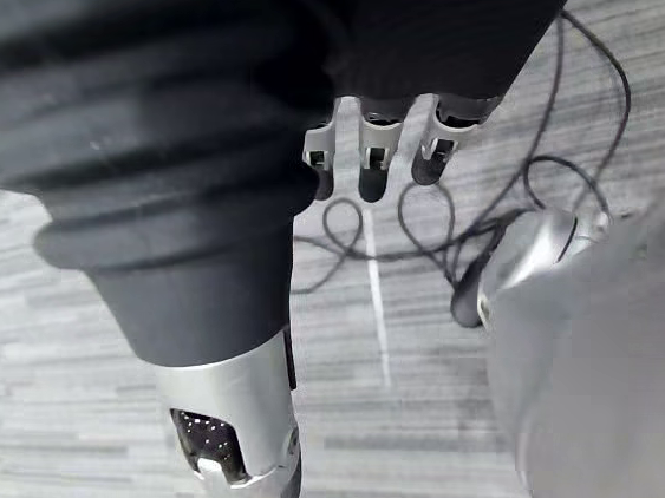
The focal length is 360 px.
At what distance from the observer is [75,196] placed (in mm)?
51

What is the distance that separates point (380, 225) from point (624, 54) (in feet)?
1.374

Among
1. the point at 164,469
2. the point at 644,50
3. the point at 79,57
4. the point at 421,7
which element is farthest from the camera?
the point at 164,469

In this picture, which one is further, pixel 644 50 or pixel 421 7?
pixel 644 50

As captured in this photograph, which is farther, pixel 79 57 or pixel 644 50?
pixel 644 50

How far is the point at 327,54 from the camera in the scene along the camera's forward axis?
0.064 m

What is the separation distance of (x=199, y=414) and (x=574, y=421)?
19.2 cm

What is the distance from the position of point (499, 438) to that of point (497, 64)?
2.086ft

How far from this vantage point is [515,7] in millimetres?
72

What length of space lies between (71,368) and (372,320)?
732 mm

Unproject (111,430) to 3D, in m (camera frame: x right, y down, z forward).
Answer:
(-0.510, 0.419, 0.774)

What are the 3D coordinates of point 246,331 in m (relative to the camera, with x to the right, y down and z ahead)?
(-0.016, 0.015, 0.064)

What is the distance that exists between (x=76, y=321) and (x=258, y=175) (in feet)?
3.178

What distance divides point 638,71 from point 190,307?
28.18 inches

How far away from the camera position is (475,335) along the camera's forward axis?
1.907ft

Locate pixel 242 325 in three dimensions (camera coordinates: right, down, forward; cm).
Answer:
(-1.6, 1.4, 6.3)

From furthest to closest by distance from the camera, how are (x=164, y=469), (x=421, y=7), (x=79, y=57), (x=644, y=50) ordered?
(x=164, y=469)
(x=644, y=50)
(x=421, y=7)
(x=79, y=57)

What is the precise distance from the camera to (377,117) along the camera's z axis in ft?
0.460

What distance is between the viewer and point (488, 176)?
585 millimetres

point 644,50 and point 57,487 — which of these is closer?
point 644,50

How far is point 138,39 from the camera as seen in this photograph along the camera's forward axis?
0.042 metres

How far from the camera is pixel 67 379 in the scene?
2.649 ft

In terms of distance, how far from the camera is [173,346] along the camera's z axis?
0.062 metres
